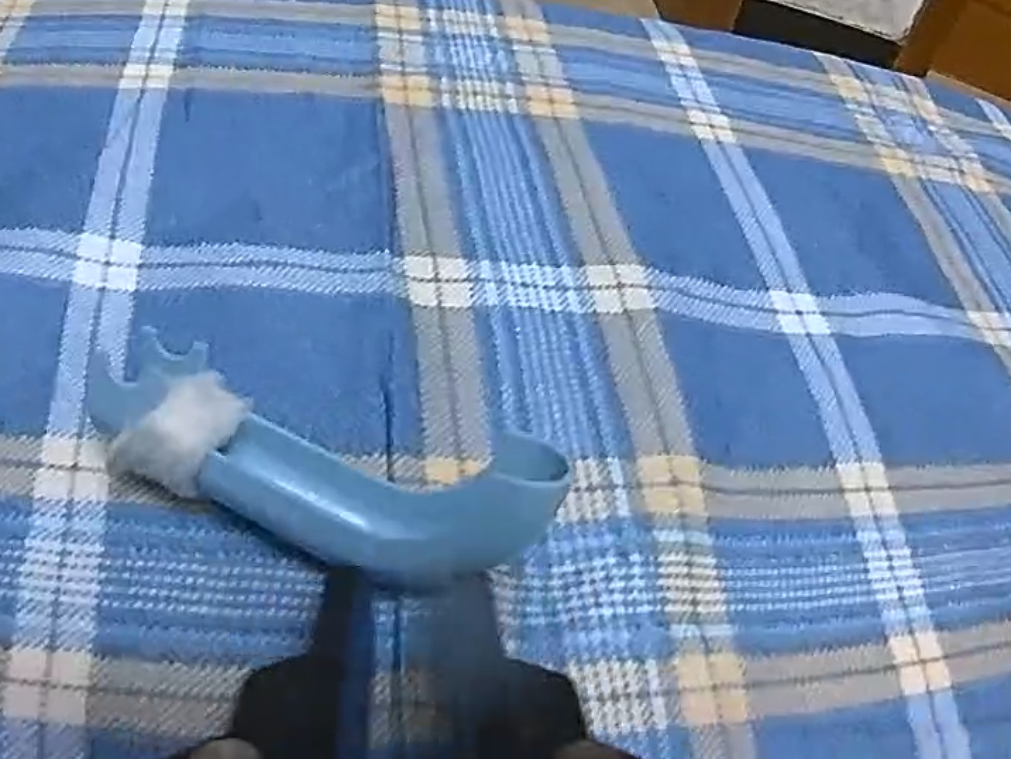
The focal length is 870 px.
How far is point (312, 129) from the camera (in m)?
0.198
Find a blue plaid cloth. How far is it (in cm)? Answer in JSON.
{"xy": [889, 532], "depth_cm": 15.3}
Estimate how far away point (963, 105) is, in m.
0.276
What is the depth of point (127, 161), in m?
0.182
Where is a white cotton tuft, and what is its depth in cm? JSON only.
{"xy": [199, 411], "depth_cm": 13.3}
